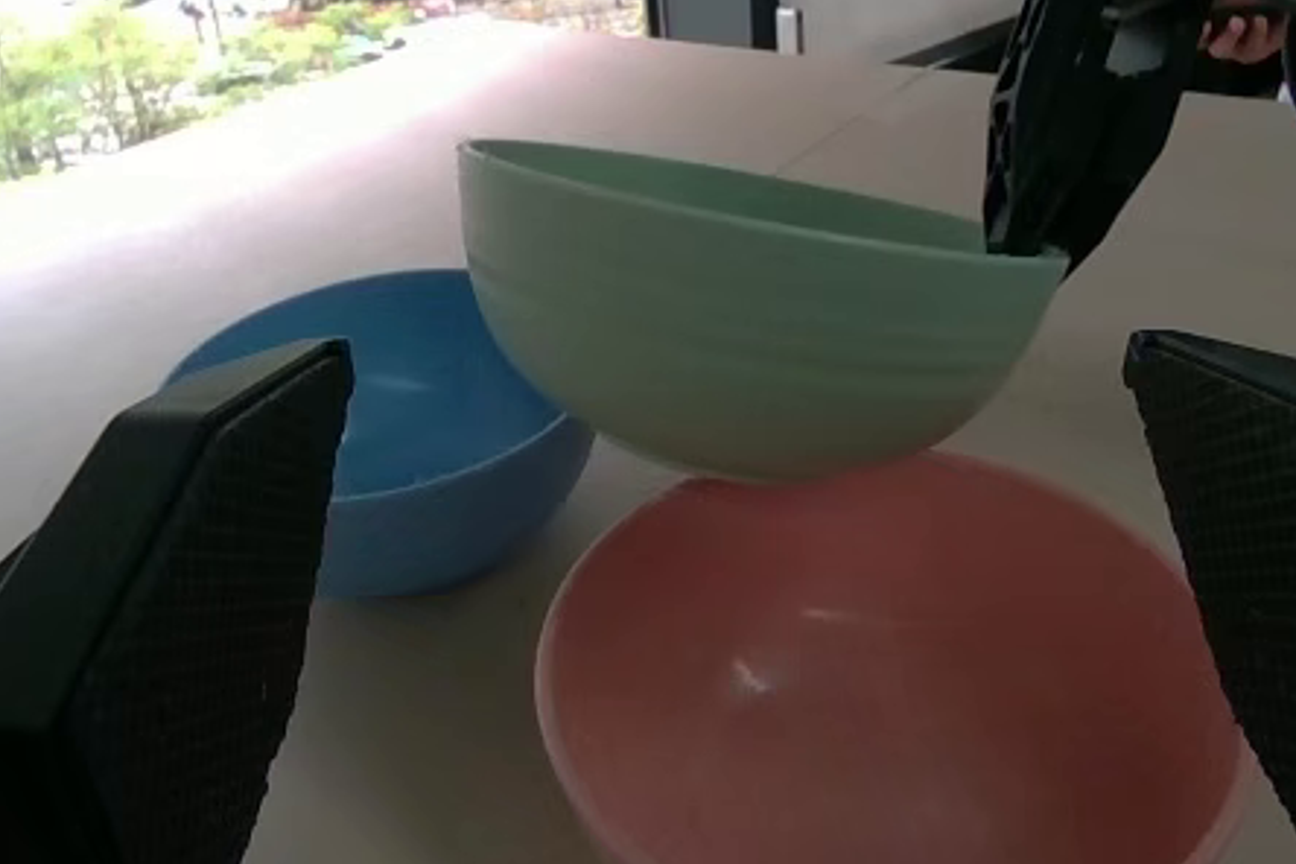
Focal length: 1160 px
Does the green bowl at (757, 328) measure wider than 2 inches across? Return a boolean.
true
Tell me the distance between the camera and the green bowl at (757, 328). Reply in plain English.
About 8.4 inches.
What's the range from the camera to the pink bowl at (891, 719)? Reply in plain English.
Approximately 10.2 inches.
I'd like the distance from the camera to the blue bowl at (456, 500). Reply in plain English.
The blue bowl at (456, 500) sits about 11.4 inches away.
